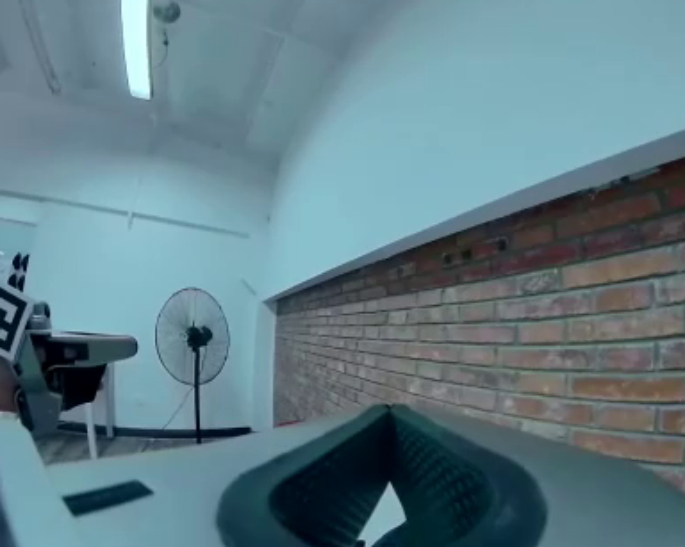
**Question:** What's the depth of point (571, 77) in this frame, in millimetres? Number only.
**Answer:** 328

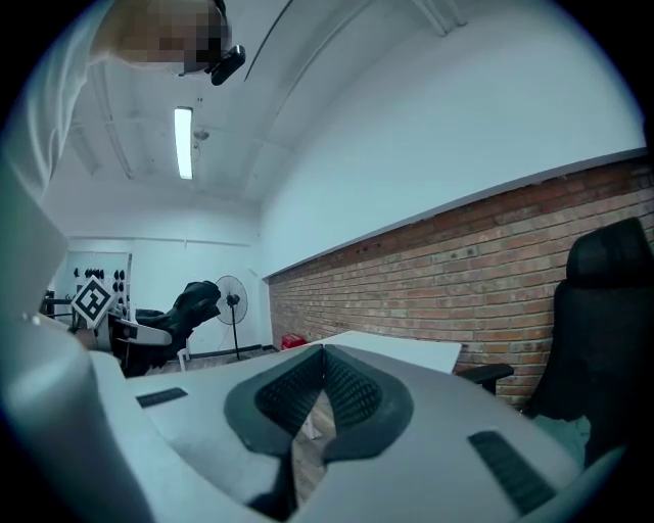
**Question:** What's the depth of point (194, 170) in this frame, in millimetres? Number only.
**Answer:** 1868

